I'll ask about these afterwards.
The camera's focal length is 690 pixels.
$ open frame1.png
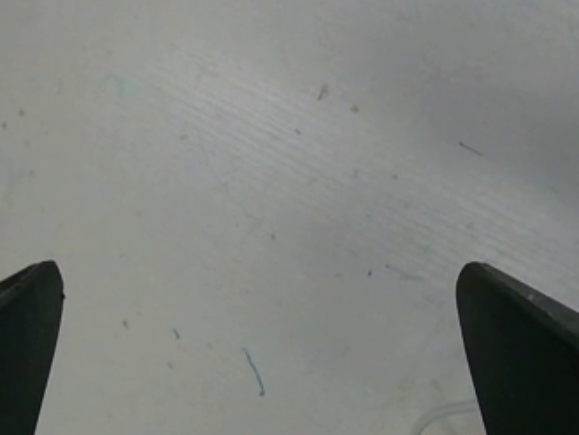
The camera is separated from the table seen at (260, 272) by 31.3 cm.
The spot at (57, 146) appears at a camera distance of 34.8 cm.
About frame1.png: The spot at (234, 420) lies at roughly 33.6 cm from the camera.
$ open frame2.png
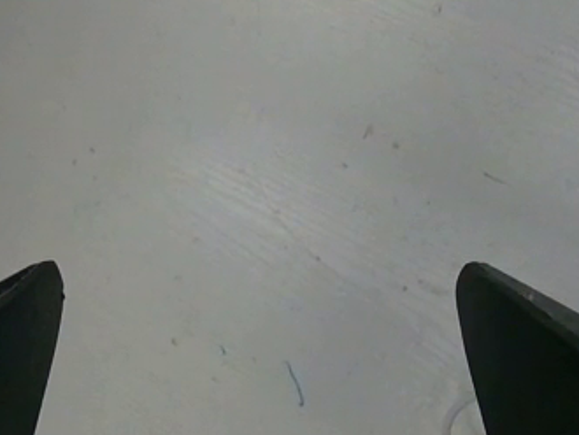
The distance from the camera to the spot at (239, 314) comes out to 37.2 cm.
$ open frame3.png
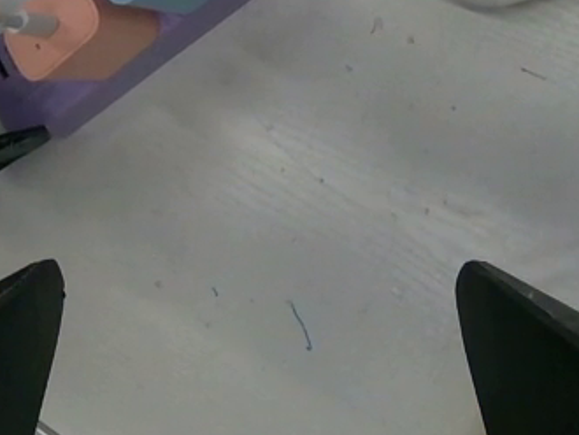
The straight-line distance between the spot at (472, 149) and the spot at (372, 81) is 4.8 cm.
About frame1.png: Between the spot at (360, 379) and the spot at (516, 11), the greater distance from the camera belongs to the spot at (360, 379).
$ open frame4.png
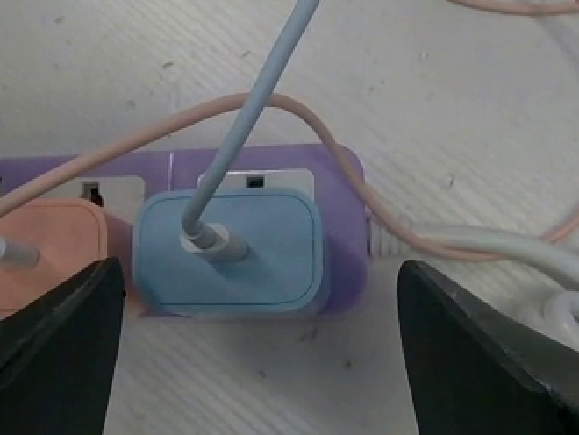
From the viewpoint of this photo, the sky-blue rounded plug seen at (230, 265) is 14.3 cm away.
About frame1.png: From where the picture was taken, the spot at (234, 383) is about 33.1 cm away.
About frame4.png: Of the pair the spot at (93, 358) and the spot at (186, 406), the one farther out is the spot at (186, 406).
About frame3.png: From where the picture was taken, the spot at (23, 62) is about 25.5 cm away.
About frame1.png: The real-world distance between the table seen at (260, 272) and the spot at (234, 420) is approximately 7.8 cm.
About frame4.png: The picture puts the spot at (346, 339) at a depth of 22.1 cm.
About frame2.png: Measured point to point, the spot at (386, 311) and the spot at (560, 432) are 23.8 cm apart.
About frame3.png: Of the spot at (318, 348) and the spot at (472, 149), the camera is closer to the spot at (472, 149).
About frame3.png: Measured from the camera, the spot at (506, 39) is 25.9 cm away.
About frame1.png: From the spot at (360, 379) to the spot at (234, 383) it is 6.5 cm.
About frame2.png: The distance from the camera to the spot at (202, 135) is 37.4 cm.
